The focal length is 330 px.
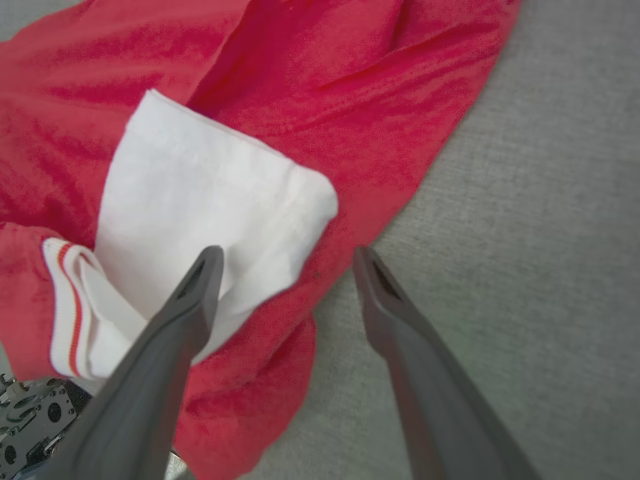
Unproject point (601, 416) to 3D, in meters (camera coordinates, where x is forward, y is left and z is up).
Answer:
(0.117, -0.095, -0.060)

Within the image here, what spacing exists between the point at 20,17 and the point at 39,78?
91 mm

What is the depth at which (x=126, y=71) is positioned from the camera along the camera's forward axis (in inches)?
5.98

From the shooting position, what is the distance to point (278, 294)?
0.11m

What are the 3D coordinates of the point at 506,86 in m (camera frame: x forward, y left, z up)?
(0.130, -0.070, 0.059)

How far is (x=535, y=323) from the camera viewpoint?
0.402 ft

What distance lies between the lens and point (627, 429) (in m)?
0.12

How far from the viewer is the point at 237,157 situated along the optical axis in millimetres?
114

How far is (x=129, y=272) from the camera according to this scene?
121 millimetres

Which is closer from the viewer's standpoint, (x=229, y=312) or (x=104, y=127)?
(x=229, y=312)

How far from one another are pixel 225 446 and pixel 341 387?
0.169 feet

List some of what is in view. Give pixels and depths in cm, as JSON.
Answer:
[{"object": "folded-over sleeve", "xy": [191, 193], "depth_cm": 11.8}]

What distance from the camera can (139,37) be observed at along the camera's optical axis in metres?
0.15

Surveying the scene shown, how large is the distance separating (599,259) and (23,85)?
28.7 centimetres

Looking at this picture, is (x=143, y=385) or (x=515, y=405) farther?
(x=515, y=405)

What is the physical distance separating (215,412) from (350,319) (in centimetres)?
6.6

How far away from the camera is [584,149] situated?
0.12 meters

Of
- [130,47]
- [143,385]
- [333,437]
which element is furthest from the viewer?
[130,47]
